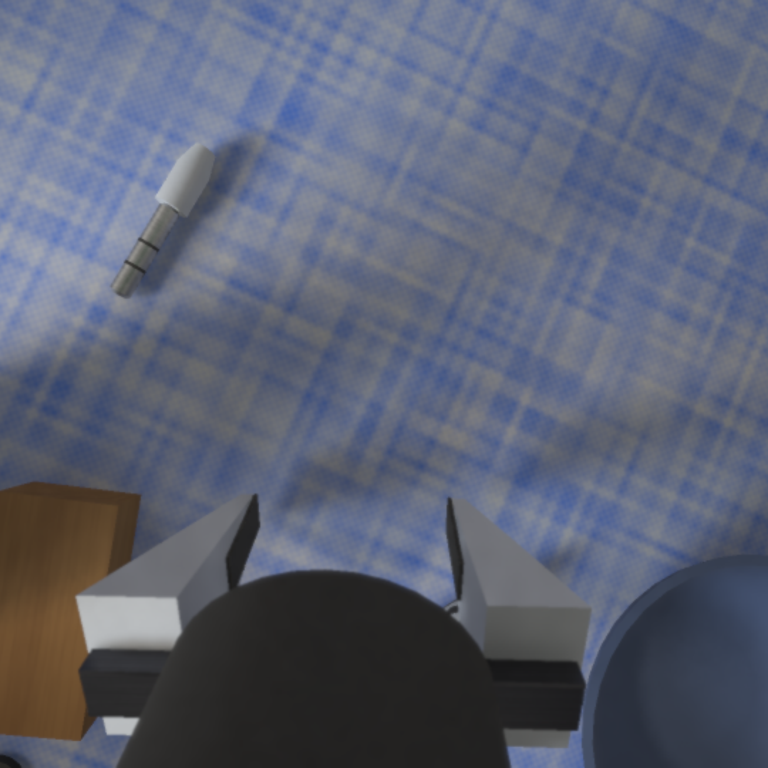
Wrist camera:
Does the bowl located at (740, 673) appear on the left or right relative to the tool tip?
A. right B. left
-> A.
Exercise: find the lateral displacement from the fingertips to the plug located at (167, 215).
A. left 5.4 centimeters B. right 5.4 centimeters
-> A.
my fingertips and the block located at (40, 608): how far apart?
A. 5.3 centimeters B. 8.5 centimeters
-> B.
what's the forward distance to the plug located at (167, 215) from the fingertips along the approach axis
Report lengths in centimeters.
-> 2.7 centimeters
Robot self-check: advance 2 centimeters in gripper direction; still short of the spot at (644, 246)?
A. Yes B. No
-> A.
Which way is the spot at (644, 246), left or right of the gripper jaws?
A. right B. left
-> A.
